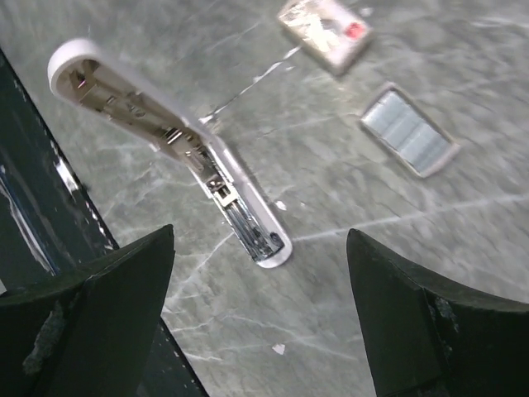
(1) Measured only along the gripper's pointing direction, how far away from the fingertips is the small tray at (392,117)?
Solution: 88 mm
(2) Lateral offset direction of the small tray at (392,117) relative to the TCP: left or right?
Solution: right
